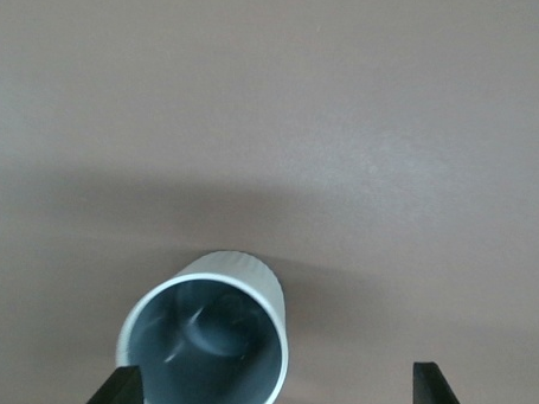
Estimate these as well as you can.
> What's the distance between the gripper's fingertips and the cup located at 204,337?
5.4in
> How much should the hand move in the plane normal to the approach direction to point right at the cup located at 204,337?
2.1in left / 1.5in down
